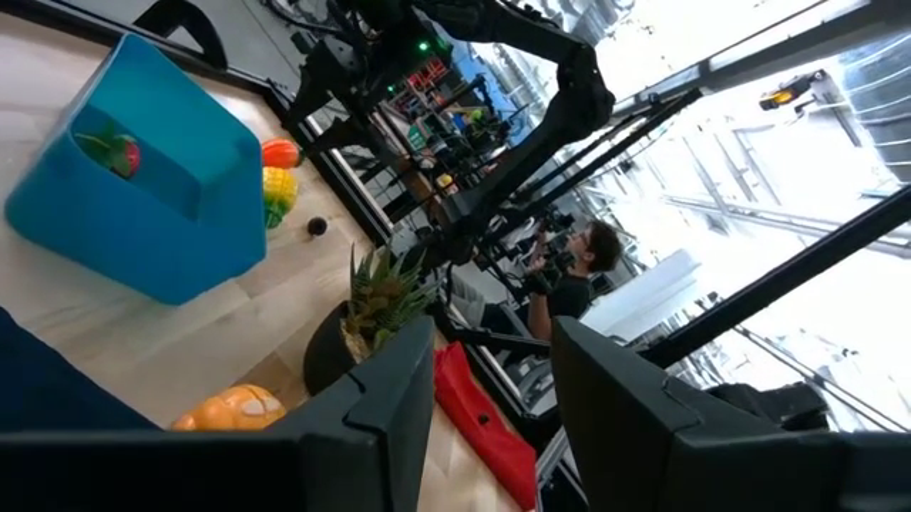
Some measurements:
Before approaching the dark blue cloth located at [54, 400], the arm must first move 8 inches left and 3 inches down.
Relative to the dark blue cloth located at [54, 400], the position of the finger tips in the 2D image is higher.
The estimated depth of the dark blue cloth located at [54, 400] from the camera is 8 inches.
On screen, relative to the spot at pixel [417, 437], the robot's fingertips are higher.
